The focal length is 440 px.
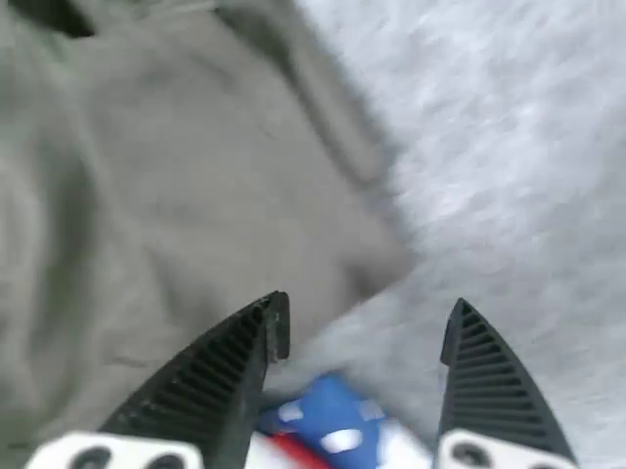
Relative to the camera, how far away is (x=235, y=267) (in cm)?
16.7

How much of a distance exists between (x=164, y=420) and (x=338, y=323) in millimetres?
103

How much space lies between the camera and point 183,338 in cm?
18.2

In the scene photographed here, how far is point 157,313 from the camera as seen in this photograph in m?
0.176

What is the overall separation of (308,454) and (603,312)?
0.129 m

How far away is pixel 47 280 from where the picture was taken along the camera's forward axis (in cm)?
17.0

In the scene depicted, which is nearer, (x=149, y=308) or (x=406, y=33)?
(x=406, y=33)

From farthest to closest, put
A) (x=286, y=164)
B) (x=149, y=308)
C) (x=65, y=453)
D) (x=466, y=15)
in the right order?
1. (x=149, y=308)
2. (x=286, y=164)
3. (x=466, y=15)
4. (x=65, y=453)

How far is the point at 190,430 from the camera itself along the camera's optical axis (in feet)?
0.263

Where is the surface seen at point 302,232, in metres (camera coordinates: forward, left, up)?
(0.160, 0.007, 0.001)

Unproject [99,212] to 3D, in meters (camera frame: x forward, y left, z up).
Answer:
(0.158, 0.079, 0.008)

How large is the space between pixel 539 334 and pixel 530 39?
0.368 feet

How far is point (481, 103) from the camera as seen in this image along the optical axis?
0.139 m

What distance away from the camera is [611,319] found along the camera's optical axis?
0.574ft

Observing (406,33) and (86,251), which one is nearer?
(406,33)

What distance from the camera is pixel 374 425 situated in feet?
0.582

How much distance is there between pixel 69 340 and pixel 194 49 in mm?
129

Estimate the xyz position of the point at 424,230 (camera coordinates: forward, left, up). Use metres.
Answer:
(0.159, -0.037, 0.002)

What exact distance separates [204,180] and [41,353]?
10.7cm

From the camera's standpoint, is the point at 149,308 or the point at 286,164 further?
the point at 149,308

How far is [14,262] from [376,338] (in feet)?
0.468

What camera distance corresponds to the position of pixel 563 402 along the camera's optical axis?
195mm

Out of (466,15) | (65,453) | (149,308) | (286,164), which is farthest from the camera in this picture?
(149,308)
